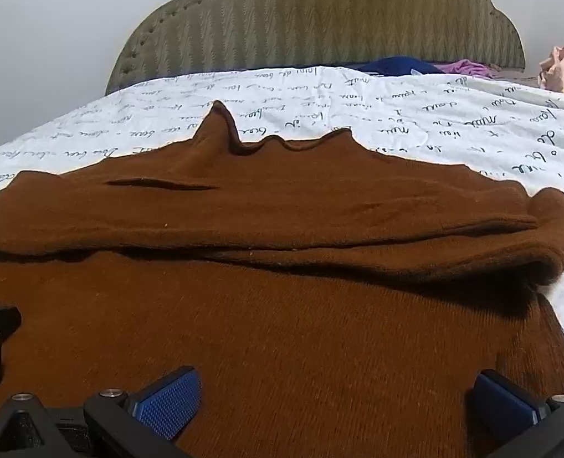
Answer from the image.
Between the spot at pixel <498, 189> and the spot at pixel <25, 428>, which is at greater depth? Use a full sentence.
Of the two, the spot at pixel <498, 189> and the spot at pixel <25, 428>, the farther is the spot at pixel <498, 189>.
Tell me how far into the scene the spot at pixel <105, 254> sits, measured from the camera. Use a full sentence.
Along the camera's viewing axis, the spot at pixel <105, 254> is 9.1 in out.
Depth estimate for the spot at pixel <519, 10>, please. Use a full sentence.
Relative to the camera, the spot at pixel <519, 10> sits at a depth of 72.9 in.
